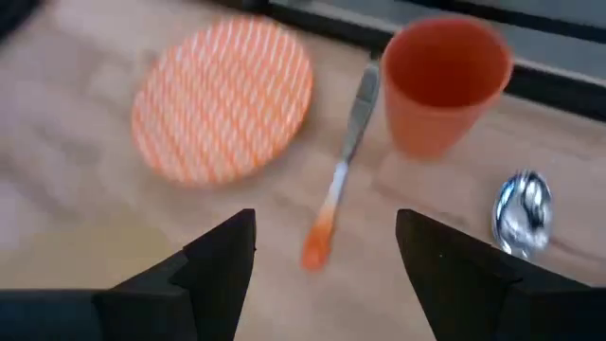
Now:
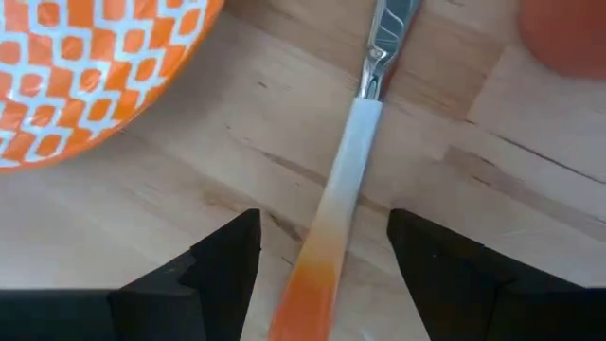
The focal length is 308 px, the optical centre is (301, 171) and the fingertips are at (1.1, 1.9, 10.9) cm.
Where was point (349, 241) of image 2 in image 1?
[335, 216]
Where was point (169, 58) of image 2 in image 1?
[274, 150]
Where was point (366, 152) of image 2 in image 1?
[343, 179]
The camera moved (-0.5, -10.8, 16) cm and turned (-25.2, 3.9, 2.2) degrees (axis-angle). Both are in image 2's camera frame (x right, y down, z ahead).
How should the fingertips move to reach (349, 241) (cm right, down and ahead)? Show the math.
Match in image 1: (335, 216)
Lens distortion: small
With the camera's turn undone = (335, 216) rotated by (25.2, -3.9, -2.2) degrees = (313, 77)
Parallax in y = 77 - 241 = -164 px
Pixels from centre = 77 - 171 = -94 px
Depth = (focal length * move down - pixels from centre * move ahead) / parallax = (308 * (-10.8) - (-94) * 16) / (-164) = (-3326.4 - (-1504)) / (-164) = -1822.4 / (-164) = 11.1 cm
Right of the camera = (x - centre x) * depth / focal length = (349 - 301) * 11.1 / 308 = 1.7 cm
Down from the camera = (y - centre y) * depth / focal length = (241 - 171) * 11.1 / 308 = 2.5 cm
Offset = (right, down, depth) - fingertips = (1.7, 2.5, 11.1) - (1.1, 1.9, 10.9) = (0.6, 0.6, 0.2) cm
Between the fingers? yes
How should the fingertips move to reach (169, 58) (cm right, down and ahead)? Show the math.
Match in image 1: (274, 150)
Lens distortion: small
With the camera's turn undone = (274, 150) rotated by (25.2, -3.9, -2.2) degrees = (243, 0)
Parallax in x = 243 - 169 = 74 px
Pixels from centre = 243 - 301 = -58 px
Depth = (focal length * move right - pixels from centre * move ahead) / parallax = (308 * (-0.5) - (-58) * 16) / 74 = (-154 - (-928)) / 74 = 774 / 74 = 10.5 cm
Right of the camera = (x - centre x) * depth / focal length = (169 - 301) * 10.5 / 308 = -4.5 cm
Down from the camera = (y - centre y) * depth / focal length = (58 - 171) * 10.5 / 308 = -3.9 cm
Offset = (right, down, depth) - fingertips = (-4.5, -3.9, 10.5) - (1.1, 1.9, 10.9) = (-5.6, -5.8, -0.4) cm
Between the fingers? no
